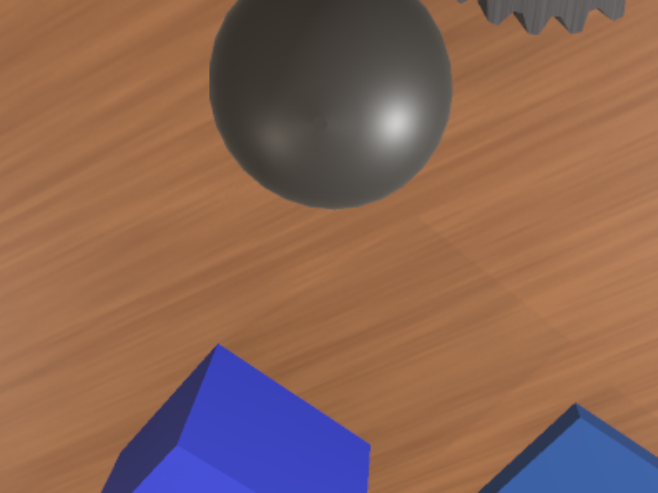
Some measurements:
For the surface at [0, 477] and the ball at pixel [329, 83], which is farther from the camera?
the surface at [0, 477]
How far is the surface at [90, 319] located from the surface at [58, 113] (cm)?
5.1 cm
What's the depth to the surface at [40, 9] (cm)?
15.8 cm
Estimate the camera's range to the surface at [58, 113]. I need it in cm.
16.7 cm
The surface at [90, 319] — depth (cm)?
18.9 cm
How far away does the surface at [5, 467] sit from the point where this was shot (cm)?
21.3 cm
